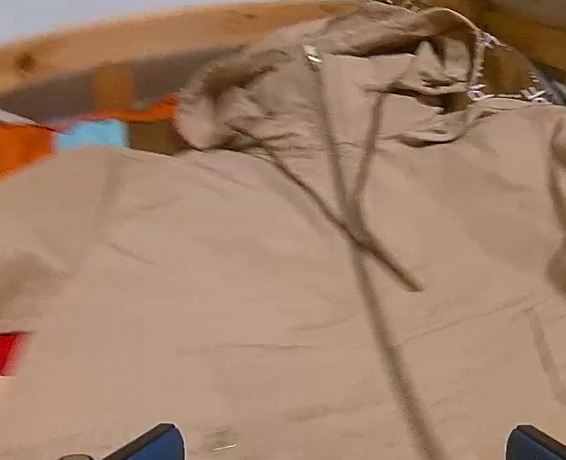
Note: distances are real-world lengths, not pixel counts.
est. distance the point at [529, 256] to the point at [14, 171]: 526 millimetres
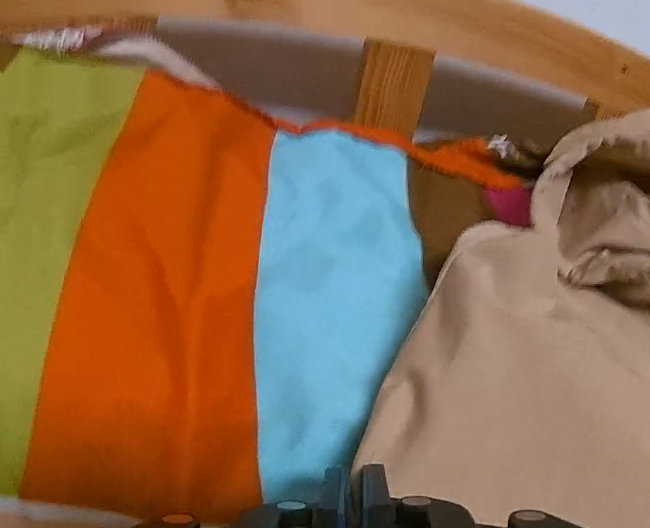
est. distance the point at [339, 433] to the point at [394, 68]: 260 millimetres
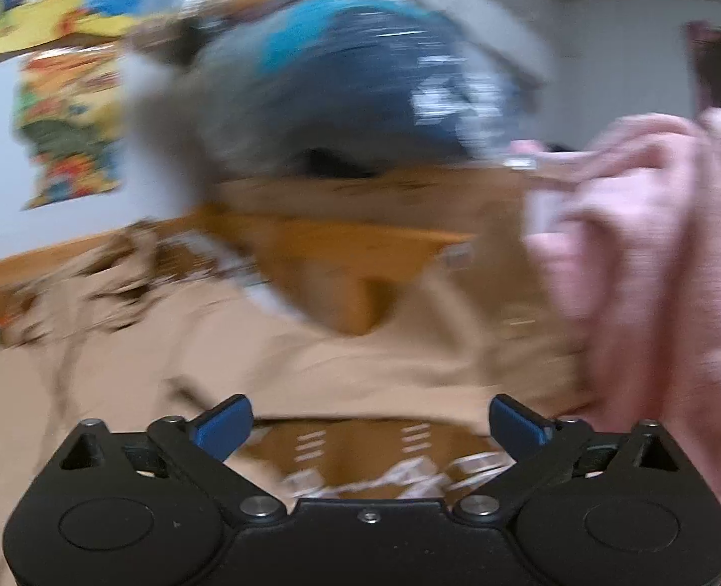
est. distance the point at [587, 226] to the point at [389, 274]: 216 millimetres
